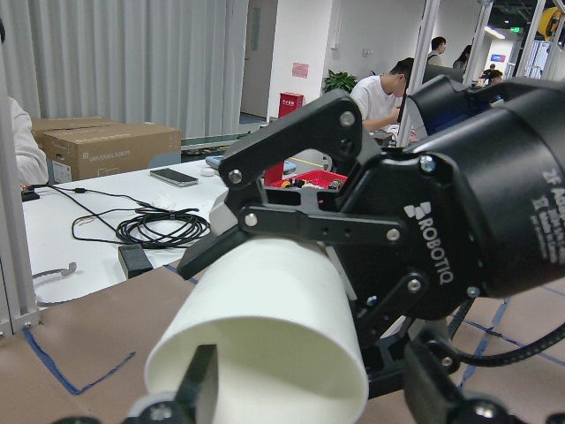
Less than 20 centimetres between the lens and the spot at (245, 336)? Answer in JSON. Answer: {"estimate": true}
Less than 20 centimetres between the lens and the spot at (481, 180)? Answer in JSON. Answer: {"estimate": true}
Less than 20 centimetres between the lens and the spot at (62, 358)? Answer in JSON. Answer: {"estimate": false}
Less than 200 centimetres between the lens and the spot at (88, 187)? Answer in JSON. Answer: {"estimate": true}
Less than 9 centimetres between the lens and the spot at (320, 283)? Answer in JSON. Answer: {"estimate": false}
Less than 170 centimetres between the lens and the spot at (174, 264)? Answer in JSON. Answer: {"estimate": true}
